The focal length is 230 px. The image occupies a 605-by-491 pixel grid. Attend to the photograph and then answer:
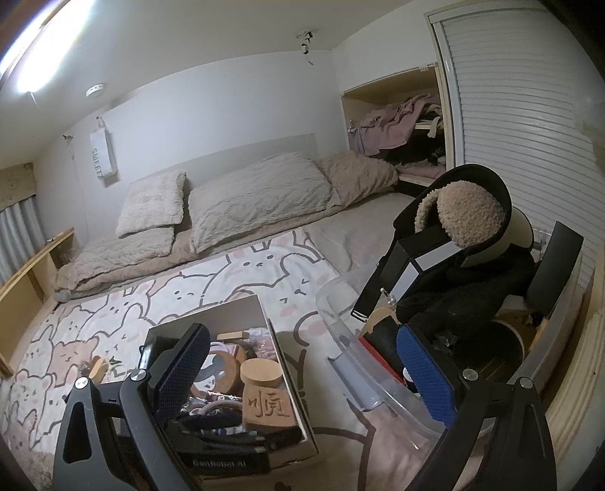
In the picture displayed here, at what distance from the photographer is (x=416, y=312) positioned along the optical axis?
211mm

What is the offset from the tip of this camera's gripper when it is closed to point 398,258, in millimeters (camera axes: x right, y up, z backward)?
(105, 38, -120)

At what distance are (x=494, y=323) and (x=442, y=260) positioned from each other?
96 mm

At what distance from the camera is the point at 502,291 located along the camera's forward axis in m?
0.158

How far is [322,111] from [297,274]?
112.5cm

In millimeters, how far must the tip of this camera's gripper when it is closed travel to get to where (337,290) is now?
184

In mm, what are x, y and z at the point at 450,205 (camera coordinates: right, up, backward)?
(173, 65, -234)

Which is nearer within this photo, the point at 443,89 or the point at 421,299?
the point at 421,299

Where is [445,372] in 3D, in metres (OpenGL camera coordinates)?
(0.052, -0.042, -0.068)

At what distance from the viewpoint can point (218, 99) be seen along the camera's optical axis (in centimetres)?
102.7

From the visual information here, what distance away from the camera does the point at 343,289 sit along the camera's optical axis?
1.030ft

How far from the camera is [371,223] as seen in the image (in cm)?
86.7

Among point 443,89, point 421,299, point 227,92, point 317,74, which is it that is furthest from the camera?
point 317,74

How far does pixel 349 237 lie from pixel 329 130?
2.954 ft

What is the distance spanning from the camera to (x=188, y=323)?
426 millimetres

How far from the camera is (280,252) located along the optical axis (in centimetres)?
82.1

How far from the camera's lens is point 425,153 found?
38.77 inches

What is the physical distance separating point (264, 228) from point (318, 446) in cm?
84.2

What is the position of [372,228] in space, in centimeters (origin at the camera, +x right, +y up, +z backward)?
(24.9, 11.8, -83.3)

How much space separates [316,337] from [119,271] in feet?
3.116

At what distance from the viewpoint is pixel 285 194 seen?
0.996 m

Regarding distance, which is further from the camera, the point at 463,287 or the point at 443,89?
the point at 443,89

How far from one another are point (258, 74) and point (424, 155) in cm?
103.6

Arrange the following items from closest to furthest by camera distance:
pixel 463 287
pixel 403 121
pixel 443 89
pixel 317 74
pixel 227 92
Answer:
pixel 463 287 < pixel 443 89 < pixel 403 121 < pixel 227 92 < pixel 317 74

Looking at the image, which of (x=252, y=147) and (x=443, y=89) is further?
(x=252, y=147)

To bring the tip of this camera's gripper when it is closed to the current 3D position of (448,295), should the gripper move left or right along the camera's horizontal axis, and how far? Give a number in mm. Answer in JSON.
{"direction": "right", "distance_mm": 136}

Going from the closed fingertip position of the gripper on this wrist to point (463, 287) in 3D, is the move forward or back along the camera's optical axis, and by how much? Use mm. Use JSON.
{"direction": "forward", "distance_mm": 64}
